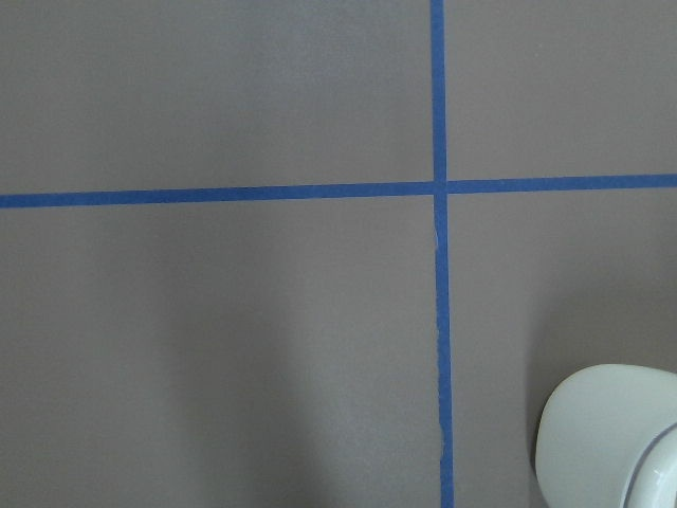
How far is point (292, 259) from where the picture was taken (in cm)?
37.1

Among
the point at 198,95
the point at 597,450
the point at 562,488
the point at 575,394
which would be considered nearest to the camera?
the point at 597,450

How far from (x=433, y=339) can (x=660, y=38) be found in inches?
11.29

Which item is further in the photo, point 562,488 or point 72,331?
point 72,331

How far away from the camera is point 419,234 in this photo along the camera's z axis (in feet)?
1.219

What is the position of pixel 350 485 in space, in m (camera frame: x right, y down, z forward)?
(0.008, 0.180, 0.378)

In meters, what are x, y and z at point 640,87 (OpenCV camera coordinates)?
(0.229, -0.126, 0.371)

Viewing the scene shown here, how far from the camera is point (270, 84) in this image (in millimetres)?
366

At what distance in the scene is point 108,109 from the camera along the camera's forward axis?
364mm

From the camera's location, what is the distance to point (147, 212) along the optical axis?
36.7 centimetres

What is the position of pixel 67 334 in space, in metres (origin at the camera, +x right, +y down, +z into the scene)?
(-0.206, 0.062, 0.369)

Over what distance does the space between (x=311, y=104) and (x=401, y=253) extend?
131 mm

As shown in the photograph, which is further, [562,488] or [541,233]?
[541,233]

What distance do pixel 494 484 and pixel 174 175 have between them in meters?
0.341

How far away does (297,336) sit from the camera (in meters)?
0.373

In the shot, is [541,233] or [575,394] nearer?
[575,394]

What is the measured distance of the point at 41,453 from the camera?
372 mm

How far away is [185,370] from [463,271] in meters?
0.225

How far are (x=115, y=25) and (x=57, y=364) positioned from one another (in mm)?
258

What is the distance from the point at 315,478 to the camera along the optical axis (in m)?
0.377

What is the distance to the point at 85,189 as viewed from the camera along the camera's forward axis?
1.201 ft

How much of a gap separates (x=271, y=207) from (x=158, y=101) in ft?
0.379

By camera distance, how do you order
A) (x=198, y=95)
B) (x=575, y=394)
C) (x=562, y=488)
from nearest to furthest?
(x=562, y=488)
(x=575, y=394)
(x=198, y=95)
